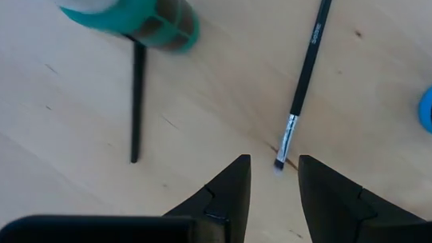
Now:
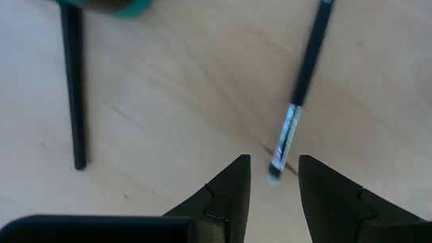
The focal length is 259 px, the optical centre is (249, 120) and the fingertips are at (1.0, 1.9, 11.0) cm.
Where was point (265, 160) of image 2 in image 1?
[271, 157]
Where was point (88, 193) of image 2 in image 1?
[137, 182]
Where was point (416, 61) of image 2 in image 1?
[379, 84]
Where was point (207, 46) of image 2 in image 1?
[230, 73]
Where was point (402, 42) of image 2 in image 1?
[368, 70]
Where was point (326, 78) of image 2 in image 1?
[317, 95]
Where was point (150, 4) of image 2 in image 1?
[193, 45]
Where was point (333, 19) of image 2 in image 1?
[319, 55]
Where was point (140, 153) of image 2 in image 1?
[179, 151]
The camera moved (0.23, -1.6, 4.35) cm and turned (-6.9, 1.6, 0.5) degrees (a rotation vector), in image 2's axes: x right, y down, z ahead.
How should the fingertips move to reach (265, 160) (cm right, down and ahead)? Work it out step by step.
Same point in image 1: (271, 157)
Lens distortion: small
Without the rotation = (271, 157) rotated by (6.9, -1.6, -0.5) degrees = (264, 125)
Parallax in y = 125 - 160 = -35 px
Pixels from centre = 125 - 120 = 5 px
Depth = (focal length * move down - pixels from centre * move ahead) / parallax = (259 * (-1.6) - 5 * 4.35) / (-35) = (-414.4 - 21.75) / (-35) = -436.15 / (-35) = 12.5 cm
Right of the camera = (x - centre x) * depth / focal length = (265 - 249) * 12.5 / 259 = 0.8 cm
Down from the camera = (y - centre y) * depth / focal length = (160 - 120) * 12.5 / 259 = 1.9 cm
Offset = (right, down, depth) - fingertips = (0.8, 1.9, 12.5) - (1.0, 1.9, 11.0) = (-0.2, 0.0, 1.5) cm
Is that point where the fingertips would close? maybe
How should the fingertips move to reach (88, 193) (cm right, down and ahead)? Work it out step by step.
Same point in image 1: (137, 182)
Lens distortion: small
Without the rotation = (137, 182) rotated by (6.9, -1.6, -0.5) degrees = (131, 151)
Parallax in x = 131 - 88 = 43 px
Pixels from centre = 131 - 249 = -118 px
Depth = (focal length * move right - pixels from centre * move ahead) / parallax = (259 * 0.23 - (-118) * 4.35) / 43 = (59.57 - (-513.3)) / 43 = 572.87 / 43 = 13.3 cm
Right of the camera = (x - centre x) * depth / focal length = (88 - 249) * 13.3 / 259 = -8.3 cm
Down from the camera = (y - centre y) * depth / focal length = (193 - 120) * 13.3 / 259 = 3.7 cm
Offset = (right, down, depth) - fingertips = (-8.3, 3.7, 13.3) - (1.0, 1.9, 11.0) = (-9.3, 1.8, 2.3) cm
Is that point where the fingertips would close? no
